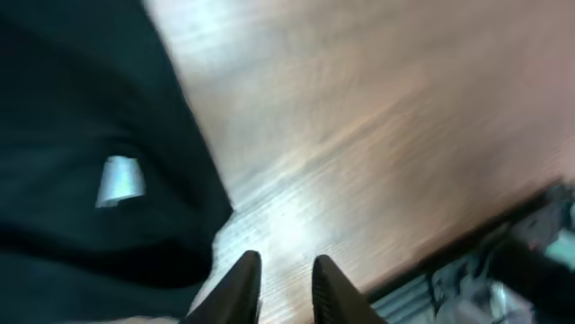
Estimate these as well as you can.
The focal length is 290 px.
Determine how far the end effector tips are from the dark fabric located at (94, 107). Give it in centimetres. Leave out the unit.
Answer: 18.4
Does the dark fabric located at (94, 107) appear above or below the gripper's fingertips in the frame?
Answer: above
